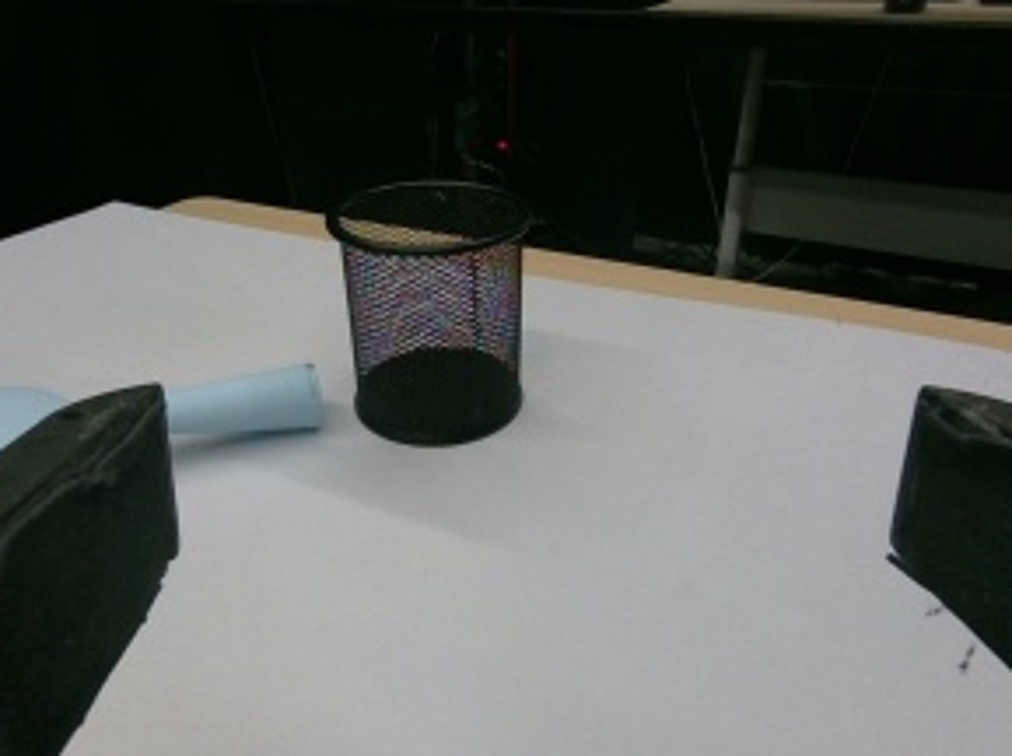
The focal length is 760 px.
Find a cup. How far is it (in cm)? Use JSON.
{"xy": [453, 313], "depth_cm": 31.6}
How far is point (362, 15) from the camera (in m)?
1.263
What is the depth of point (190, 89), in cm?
149.2
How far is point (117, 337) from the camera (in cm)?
45.0
